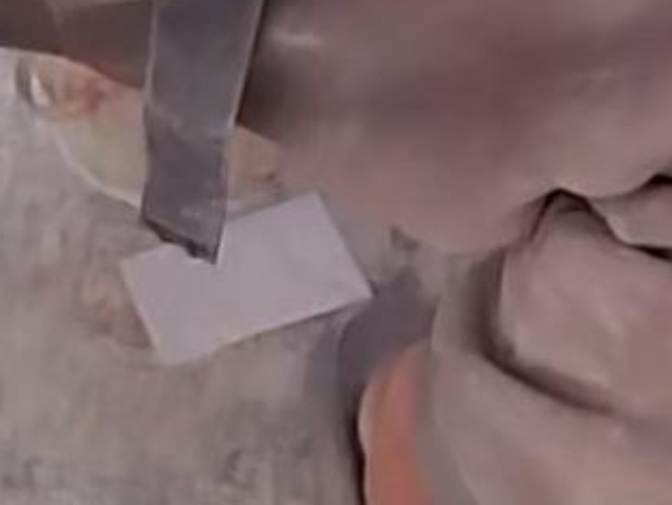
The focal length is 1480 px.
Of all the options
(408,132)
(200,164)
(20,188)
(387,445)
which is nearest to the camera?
(408,132)

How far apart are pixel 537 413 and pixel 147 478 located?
29.4cm

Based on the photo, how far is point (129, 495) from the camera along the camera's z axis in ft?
2.308

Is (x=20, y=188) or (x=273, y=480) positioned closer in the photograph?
(x=273, y=480)

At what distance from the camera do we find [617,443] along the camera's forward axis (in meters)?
0.430

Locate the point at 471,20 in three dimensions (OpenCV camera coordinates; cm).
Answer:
(3.2, -5.6, 36.6)

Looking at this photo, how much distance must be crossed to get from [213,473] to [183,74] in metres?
0.310

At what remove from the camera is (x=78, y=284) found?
2.513 ft

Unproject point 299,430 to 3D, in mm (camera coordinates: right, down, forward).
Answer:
(-18, 87, 724)

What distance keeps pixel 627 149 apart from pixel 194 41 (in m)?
0.165

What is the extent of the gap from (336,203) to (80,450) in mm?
197

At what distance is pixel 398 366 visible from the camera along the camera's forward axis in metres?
0.644

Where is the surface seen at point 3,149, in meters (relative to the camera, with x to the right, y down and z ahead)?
(-0.185, -0.058, 0.812)

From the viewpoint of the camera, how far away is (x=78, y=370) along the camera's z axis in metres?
0.739

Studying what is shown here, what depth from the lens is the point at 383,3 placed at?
396 millimetres

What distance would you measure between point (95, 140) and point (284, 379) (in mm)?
156

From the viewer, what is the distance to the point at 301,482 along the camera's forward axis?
711mm

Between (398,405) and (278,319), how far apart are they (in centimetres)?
15.3

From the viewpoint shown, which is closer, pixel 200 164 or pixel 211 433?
pixel 200 164

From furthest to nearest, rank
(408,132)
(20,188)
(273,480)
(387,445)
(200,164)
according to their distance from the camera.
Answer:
(20,188) → (273,480) → (387,445) → (200,164) → (408,132)

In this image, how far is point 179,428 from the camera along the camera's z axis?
0.725 m

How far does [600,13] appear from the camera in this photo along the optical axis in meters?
0.338

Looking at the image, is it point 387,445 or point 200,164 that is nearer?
point 200,164
